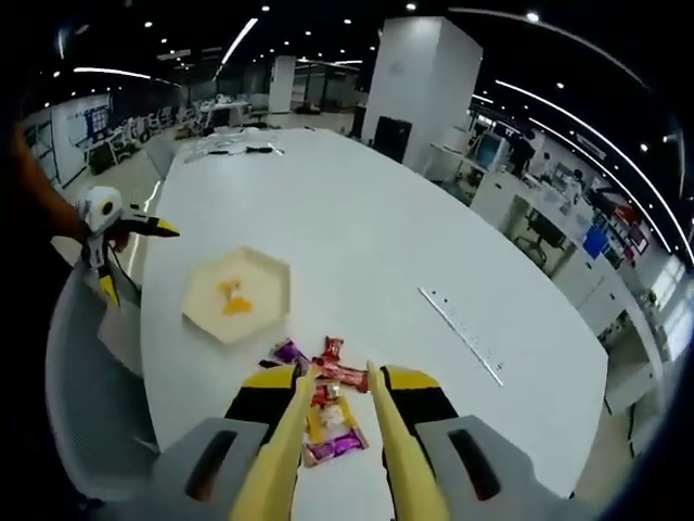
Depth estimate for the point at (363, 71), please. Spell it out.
Two hundred sixty-six centimetres.
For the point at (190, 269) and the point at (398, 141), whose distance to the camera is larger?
The point at (398, 141).
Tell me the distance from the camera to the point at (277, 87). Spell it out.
Four hundred forty-eight centimetres.
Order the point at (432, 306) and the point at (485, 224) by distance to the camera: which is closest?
The point at (432, 306).
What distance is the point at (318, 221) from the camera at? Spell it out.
Sixty-two centimetres.
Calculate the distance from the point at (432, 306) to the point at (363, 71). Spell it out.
Three hundred eighty-seven centimetres.
